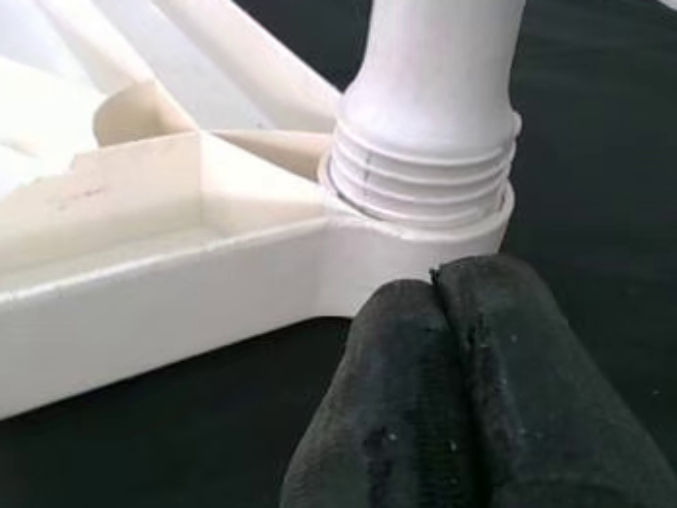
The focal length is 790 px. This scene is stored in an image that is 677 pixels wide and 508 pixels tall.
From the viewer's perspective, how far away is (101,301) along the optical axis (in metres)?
0.199

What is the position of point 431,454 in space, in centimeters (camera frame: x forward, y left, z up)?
(6.3, -0.7, -1.6)

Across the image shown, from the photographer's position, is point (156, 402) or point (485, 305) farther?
point (156, 402)

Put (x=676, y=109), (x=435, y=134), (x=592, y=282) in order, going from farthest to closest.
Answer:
(x=676, y=109) > (x=592, y=282) > (x=435, y=134)

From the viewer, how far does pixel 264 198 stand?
0.759 feet

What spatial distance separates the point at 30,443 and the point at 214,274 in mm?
63

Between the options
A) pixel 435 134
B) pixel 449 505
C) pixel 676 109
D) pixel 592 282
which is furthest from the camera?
pixel 676 109

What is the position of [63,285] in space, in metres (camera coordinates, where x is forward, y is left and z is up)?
(0.190, 0.065, -0.008)

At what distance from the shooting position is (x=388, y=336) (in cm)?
7.6

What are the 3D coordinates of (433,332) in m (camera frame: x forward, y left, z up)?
(0.077, -0.009, -0.008)

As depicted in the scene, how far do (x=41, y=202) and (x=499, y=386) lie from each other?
17.5 cm

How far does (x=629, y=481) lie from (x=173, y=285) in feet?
0.532

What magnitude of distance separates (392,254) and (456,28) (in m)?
0.068

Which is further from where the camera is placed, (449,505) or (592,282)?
(592,282)

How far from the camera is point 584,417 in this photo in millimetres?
64

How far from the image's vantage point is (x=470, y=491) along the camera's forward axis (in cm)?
6.2

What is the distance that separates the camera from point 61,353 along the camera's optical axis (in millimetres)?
203

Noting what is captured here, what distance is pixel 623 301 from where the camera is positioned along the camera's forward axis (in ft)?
0.963

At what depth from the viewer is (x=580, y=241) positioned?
32.3cm

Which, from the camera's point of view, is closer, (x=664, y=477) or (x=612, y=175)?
(x=664, y=477)

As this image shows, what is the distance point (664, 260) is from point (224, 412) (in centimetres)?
19.9

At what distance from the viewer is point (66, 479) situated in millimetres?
201
